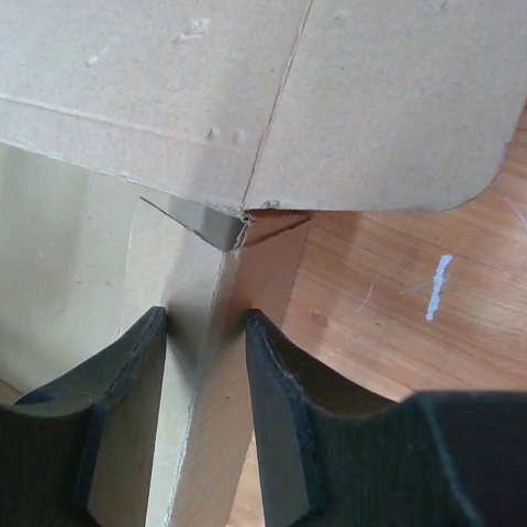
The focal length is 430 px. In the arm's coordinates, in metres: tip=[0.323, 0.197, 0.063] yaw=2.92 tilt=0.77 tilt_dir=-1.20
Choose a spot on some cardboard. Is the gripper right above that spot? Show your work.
Cardboard: pixel (232, 107)
Going straight down, the gripper lands at: (190, 317)
Gap right in the picture ≈ 0.023 m
Gap up in the picture ≈ 0.067 m
Picture right, in the arm's axes = (cos(yaw), sin(yaw)) = (cos(2.92), sin(2.92)) = (-0.976, 0.220)
Picture up, in the arm's axes = (-sin(yaw), cos(yaw)) = (-0.220, -0.976)
Move = gap right · picture right + gap up · picture up = 0.023 · (-0.976, 0.220) + 0.067 · (-0.220, -0.976) = (-0.037, -0.060) m
New position = tip + move = (0.323, 0.197) + (-0.037, -0.060) = (0.286, 0.137) m
Length of the move = √((-0.037)² + (-0.060)²) = 0.070 m
Lined up (within 0.02 m)? 0.070 ≥ 0.02, so no
